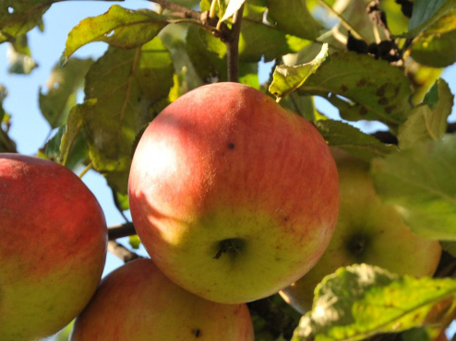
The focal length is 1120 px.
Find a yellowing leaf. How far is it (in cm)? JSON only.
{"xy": [115, 29], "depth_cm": 43.9}
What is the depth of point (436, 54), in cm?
49.4
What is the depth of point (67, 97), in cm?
58.8
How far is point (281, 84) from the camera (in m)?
0.405
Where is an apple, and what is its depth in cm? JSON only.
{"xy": [232, 193], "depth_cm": 38.0}
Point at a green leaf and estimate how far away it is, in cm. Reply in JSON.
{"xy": [125, 104], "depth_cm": 50.8}
